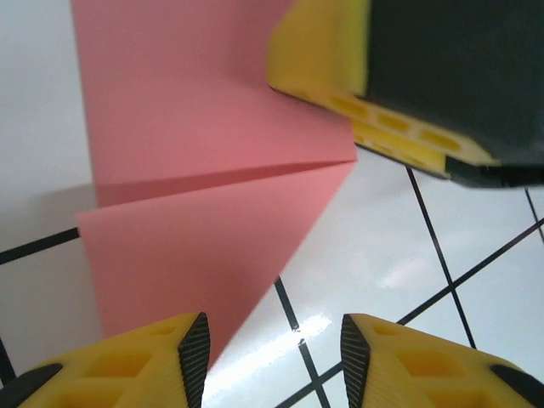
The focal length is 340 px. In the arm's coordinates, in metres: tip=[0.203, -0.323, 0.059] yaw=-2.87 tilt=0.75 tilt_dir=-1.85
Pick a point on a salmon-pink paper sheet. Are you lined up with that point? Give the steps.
Salmon-pink paper sheet: at (218, 169)
Going straight down, the gripper lands at: (235, 311)
Offset right in the picture ≈ -0.009 m
Offset up in the picture ≈ 0.052 m
Picture right, in the arm's axes = (cos(yaw), sin(yaw)) = (cos(-2.87), sin(-2.87)) = (-0.963, -0.268)
Picture up, in the arm's axes = (-sin(yaw), cos(yaw)) = (0.268, -0.963)
Move = offset right × picture right + offset up × picture up = -0.009 × (-0.963, -0.268) + 0.052 × (0.268, -0.963) = (0.023, -0.048) m
New position = tip + move = (0.203, -0.323) + (0.023, -0.048) = (0.226, -0.371) m
Distance to move = √(0.023² + (-0.048)²) = 0.053 m
Lined up (within 0.02 m)? 0.053 ≥ 0.02, so no
